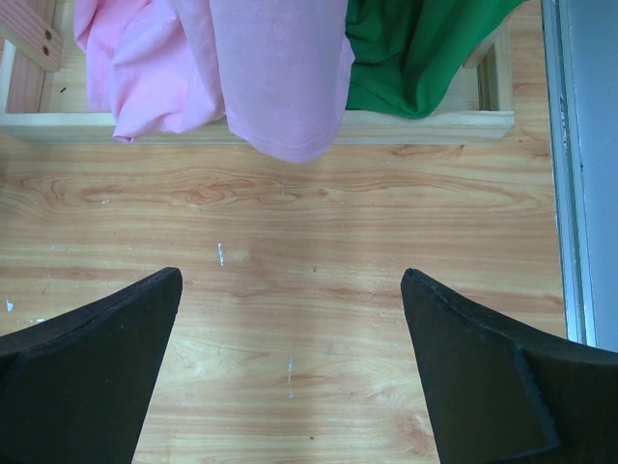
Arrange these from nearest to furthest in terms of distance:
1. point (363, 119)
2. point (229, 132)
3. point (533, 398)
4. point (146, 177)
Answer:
point (533, 398)
point (363, 119)
point (229, 132)
point (146, 177)

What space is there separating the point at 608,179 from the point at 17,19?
2.252 feet

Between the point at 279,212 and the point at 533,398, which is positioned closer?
the point at 533,398

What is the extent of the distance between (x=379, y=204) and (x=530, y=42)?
0.28 m

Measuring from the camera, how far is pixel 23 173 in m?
0.46

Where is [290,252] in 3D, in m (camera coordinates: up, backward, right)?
(-0.026, -0.425, -0.018)

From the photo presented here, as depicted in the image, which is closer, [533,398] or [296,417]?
[533,398]

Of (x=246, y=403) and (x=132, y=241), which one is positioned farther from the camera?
(x=132, y=241)

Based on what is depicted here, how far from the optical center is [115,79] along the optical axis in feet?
1.18

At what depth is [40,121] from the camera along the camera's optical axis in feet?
1.35

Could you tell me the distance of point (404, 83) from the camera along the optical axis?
402 mm

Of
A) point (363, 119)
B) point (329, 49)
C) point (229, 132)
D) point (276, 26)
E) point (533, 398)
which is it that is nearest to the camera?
point (533, 398)

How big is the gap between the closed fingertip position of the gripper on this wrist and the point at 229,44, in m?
0.13

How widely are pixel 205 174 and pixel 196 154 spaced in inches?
1.12

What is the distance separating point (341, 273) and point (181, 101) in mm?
241

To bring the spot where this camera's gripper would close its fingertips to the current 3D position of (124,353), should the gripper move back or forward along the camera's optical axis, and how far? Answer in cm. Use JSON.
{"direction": "back", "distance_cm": 4.5}

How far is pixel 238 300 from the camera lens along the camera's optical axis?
1.374 feet

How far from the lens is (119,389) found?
102 mm

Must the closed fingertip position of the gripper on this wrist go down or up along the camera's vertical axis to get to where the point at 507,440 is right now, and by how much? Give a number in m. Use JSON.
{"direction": "down", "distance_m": 0.023}

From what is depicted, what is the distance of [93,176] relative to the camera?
0.45 m

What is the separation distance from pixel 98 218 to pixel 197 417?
254 mm

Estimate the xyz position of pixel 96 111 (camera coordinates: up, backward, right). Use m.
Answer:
(0.141, -0.445, -0.251)

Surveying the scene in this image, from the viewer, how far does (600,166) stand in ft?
1.44

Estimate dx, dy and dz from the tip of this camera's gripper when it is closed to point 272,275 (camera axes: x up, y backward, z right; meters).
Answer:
(-0.032, -0.273, -0.031)

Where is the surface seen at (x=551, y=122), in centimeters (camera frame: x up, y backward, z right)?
(12.7, -43.9, 29.0)

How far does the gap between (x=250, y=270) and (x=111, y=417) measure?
326 millimetres

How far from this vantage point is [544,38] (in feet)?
1.50
